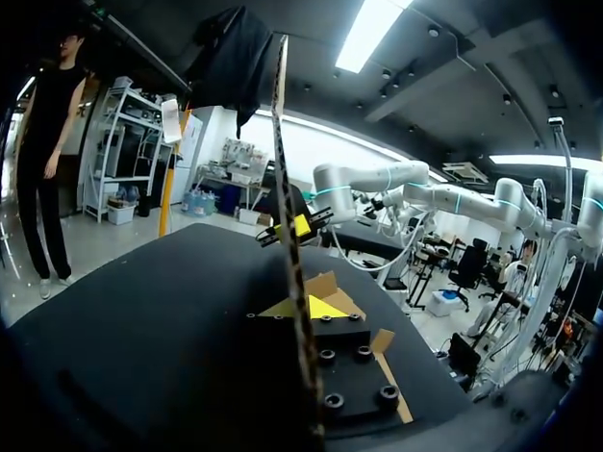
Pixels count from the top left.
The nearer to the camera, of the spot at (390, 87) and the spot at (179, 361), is the spot at (179, 361).
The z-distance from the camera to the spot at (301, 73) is 3.20 metres.
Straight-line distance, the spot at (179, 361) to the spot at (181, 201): 4.55 metres.
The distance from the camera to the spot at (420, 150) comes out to 4.49 metres.
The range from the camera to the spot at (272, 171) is 4.32 metres.
